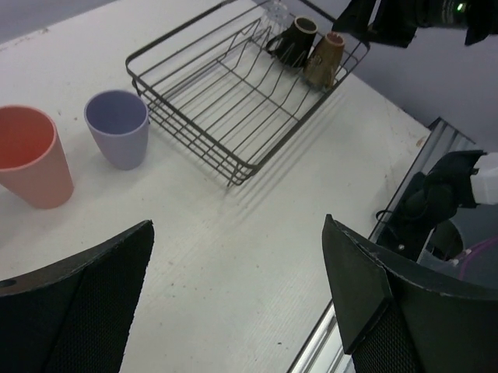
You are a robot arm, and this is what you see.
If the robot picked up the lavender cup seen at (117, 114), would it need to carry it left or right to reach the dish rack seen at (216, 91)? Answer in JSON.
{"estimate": "right"}
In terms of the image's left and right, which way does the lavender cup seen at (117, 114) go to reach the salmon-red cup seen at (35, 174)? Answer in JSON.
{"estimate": "left"}
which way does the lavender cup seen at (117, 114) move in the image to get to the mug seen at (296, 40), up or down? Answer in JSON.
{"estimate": "up"}
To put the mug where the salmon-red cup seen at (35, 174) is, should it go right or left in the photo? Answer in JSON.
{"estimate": "left"}
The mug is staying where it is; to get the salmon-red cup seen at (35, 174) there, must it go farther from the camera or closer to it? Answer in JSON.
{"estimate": "farther"}
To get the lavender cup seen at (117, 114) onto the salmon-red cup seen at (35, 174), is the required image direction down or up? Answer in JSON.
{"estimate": "down"}
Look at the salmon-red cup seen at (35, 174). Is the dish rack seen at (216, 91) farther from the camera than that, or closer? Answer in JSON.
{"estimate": "farther"}
